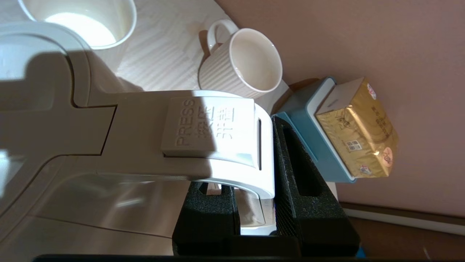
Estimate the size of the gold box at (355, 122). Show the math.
Real span: about 16.9 cm
Endpoints: (335, 85), (385, 176)
Span in pixels = sqrt((385 - 335)^2 + (176 - 85)^2) = 104 px
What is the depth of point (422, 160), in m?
0.473
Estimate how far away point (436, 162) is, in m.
0.457
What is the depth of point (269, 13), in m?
0.389
